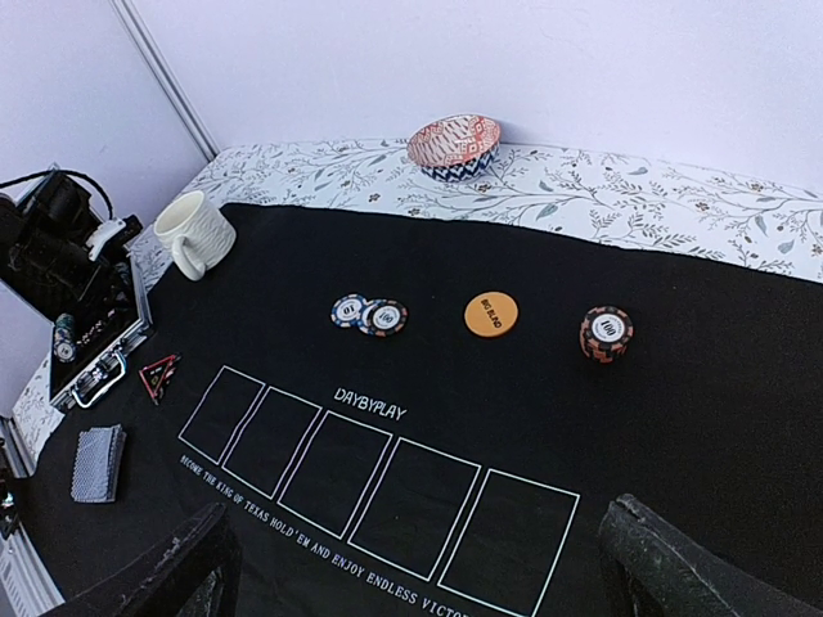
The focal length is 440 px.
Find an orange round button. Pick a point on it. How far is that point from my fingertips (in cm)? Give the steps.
Where the fingertips would meet: at (419, 530), depth: about 9.3 cm
Orange round button: at (490, 315), depth: about 39.1 cm
Forward = object depth - fingertip depth = 39.1 - 9.3 = 29.8 cm
Right of the fingertips: about 6.8 cm
Down from the fingertips: about -4.4 cm
Distance = sqrt(forward^2 + right^2 + down^2) = sqrt(29.8^2 + 6.8^2 + (-4.4)^2) = 30.9 cm
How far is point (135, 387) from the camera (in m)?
0.47
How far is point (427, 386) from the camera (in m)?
0.37
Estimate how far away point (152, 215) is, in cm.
80.8
